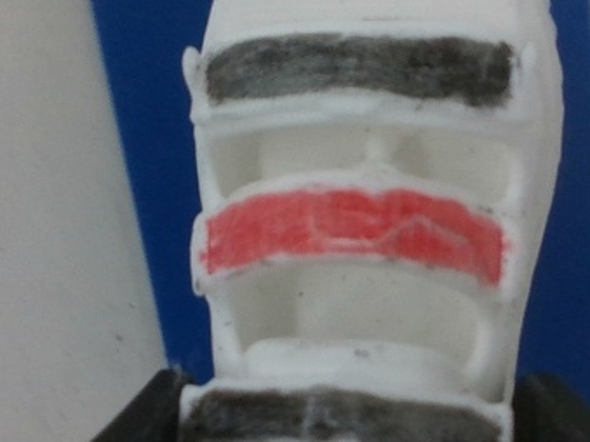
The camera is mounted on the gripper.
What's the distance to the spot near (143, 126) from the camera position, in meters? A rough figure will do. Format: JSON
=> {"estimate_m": 0.16}
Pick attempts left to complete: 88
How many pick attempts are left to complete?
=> 88 pick attempts
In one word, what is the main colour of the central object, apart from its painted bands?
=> White
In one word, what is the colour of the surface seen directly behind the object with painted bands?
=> Blue
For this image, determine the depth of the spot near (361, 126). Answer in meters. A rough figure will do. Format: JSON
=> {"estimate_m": 0.10}
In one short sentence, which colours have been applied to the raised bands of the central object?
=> The bands are coloured dark grey and red.
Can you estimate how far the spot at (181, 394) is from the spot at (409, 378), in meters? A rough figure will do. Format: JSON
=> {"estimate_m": 0.03}
